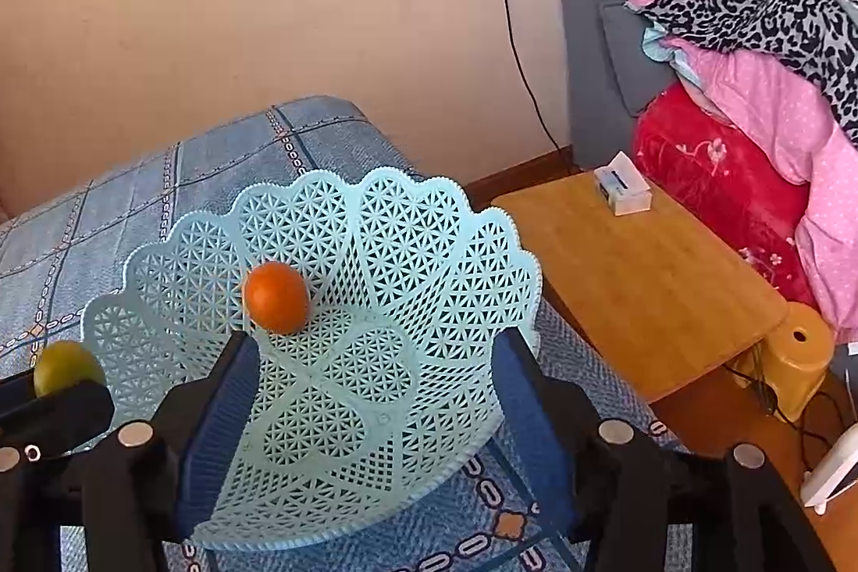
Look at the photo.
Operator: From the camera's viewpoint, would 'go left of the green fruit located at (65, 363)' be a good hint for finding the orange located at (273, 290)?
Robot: No.
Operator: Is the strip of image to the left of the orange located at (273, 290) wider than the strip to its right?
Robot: No.
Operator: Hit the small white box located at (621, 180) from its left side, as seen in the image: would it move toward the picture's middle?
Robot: No.
